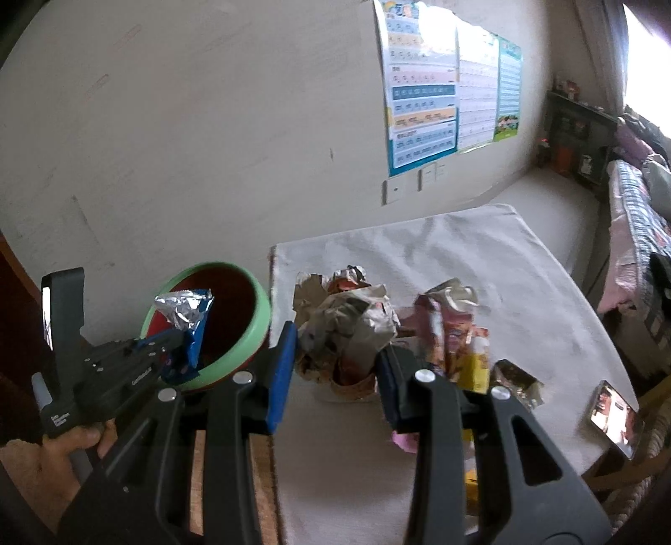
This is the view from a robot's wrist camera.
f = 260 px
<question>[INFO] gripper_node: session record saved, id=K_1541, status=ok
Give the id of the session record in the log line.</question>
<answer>The session record's id is K_1541.</answer>
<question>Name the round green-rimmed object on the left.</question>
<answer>A bin or bucket.</answer>
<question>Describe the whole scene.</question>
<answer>A black gripper, with a hand at the lower left, is near a table covered in a white cloth that holds crumpled paper, wrappers and a phone. A shiny blue and silver wrapper is by a green-rimmed bin to the left of the table. Calendars or charts hang on the pale wall, and a bed sits near a bright window at the back right.</answer>
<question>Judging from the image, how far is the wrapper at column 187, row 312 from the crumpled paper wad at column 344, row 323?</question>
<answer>216 millimetres.</answer>
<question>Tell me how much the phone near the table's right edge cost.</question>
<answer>Can't tell from the photo.</answer>
